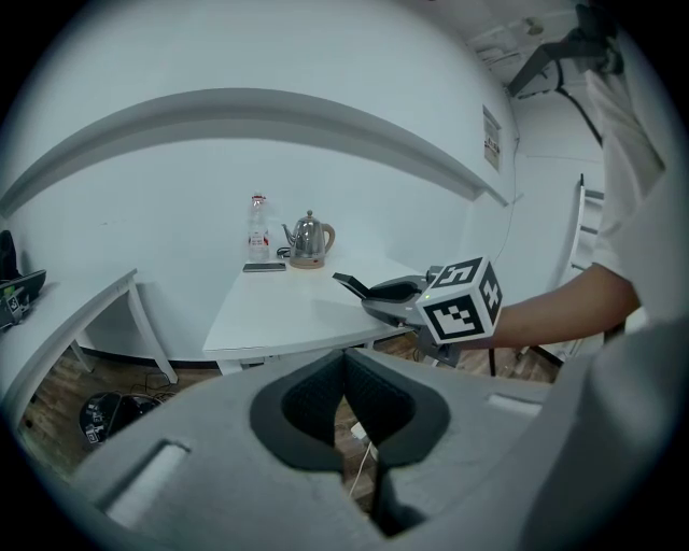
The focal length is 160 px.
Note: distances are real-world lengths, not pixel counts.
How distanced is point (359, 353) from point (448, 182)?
1394 millimetres

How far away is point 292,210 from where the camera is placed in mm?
736

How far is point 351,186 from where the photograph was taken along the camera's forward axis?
31.17 inches

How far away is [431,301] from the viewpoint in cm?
15.1

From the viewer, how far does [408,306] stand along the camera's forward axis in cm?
21.2

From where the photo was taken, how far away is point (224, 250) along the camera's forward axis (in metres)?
0.678

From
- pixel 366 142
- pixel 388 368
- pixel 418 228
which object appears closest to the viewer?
pixel 388 368

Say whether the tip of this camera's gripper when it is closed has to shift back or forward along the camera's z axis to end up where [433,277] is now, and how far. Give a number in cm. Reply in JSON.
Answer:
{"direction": "forward", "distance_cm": 10.7}

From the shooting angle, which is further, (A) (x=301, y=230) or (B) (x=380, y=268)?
(B) (x=380, y=268)

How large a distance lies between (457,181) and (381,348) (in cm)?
150.0

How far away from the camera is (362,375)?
0.273 feet

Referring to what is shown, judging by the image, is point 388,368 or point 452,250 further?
point 452,250

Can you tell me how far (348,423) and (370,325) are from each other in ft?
2.669

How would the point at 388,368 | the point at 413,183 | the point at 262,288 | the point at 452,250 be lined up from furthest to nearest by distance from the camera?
the point at 452,250
the point at 413,183
the point at 262,288
the point at 388,368

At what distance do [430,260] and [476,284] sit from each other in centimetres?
121.5

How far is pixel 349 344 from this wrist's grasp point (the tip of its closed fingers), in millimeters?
260

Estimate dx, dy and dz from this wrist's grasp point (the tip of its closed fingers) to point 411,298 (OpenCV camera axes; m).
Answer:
(0.089, -0.017, 0.111)

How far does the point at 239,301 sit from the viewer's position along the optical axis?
0.381 meters

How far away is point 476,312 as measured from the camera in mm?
125

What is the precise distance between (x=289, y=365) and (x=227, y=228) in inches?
31.92

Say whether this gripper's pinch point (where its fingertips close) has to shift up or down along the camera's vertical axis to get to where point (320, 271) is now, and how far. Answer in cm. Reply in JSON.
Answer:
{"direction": "up", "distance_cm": 5.9}

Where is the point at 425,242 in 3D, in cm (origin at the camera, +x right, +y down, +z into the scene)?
(60.1, -22.4, 111.0)

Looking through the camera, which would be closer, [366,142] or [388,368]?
[388,368]

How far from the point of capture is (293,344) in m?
0.294

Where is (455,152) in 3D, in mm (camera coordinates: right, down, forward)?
(703, -760, 759)

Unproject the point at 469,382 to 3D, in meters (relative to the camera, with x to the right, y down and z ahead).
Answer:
(0.059, 0.052, 0.056)

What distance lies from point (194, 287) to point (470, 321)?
3.450ft
